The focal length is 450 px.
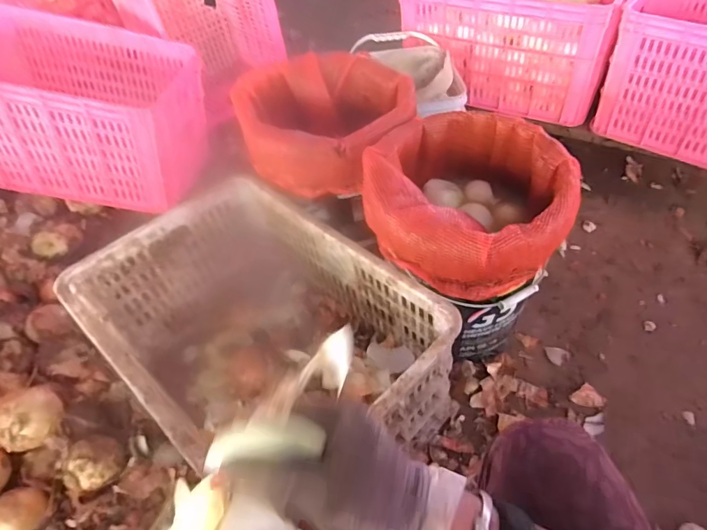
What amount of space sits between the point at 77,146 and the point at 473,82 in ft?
3.15

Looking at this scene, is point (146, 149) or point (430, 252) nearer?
point (430, 252)

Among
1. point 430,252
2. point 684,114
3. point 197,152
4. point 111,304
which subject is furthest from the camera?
point 197,152

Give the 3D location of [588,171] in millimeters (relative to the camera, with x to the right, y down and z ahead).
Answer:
(642, -255, 1171)

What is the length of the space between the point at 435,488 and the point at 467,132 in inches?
25.36

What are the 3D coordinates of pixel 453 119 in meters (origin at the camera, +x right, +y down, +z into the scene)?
(0.175, -0.253, 0.768)

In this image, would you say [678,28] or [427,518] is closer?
[427,518]

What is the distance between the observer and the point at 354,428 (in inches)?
10.56

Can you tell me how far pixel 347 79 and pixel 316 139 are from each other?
25.9cm

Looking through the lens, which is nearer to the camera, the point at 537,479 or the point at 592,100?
the point at 537,479

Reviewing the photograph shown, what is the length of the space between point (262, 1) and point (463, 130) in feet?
3.25

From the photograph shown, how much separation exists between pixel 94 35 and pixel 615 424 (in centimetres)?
151.0

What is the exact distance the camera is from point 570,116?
44.06 inches

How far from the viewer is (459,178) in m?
0.86

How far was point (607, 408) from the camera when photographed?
766 mm

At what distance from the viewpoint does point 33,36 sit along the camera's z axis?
1226 mm

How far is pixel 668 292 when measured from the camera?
3.032ft

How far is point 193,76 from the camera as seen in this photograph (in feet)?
3.96

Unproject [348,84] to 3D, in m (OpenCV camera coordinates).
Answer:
(-0.007, -0.372, 0.933)

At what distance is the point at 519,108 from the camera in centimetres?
116.8

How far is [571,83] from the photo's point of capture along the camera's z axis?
1.05 m

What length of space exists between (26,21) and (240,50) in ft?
1.97

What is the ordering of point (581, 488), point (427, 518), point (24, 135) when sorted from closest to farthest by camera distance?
point (427, 518), point (581, 488), point (24, 135)
